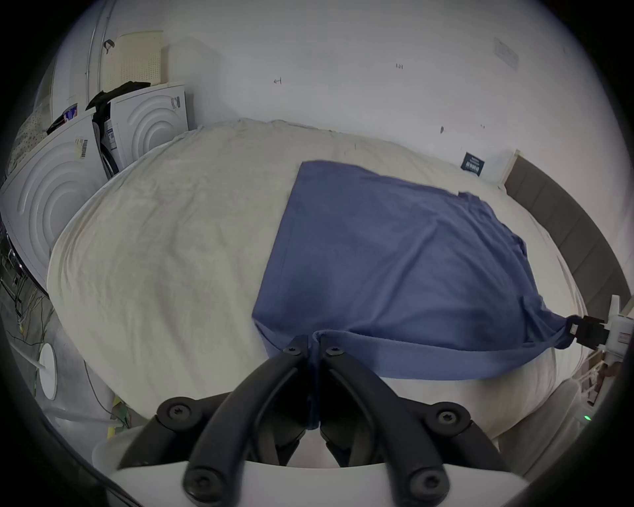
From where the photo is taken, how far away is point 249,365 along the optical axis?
0.145 m

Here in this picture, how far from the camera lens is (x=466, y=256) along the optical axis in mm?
276

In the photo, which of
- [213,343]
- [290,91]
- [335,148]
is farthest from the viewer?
[290,91]

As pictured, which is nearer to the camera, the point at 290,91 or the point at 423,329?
the point at 423,329

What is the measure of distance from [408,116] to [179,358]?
1278mm

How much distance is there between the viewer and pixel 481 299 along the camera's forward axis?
218 mm

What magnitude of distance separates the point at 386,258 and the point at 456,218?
26.8 centimetres

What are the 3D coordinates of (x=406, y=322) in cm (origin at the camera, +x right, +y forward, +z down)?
(10.1, 18.8, 7.6)

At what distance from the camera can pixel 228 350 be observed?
0.150 meters

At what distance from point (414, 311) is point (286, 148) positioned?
1.763 feet

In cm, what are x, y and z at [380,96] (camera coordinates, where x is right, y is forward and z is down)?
(34.3, 74.6, -85.8)

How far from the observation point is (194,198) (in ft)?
0.966

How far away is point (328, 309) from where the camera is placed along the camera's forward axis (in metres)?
0.190

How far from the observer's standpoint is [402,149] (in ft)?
2.577

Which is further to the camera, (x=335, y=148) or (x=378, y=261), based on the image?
(x=335, y=148)

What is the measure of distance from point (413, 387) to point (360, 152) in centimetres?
66.2

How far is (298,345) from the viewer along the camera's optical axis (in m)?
0.096

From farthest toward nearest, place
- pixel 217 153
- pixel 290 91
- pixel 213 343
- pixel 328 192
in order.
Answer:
pixel 290 91, pixel 217 153, pixel 328 192, pixel 213 343

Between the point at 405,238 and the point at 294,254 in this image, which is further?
the point at 405,238

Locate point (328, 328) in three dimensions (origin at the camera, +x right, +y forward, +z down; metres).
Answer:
(0.011, 0.176, 0.073)

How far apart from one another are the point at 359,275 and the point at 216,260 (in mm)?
178

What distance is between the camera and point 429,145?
2.884 feet
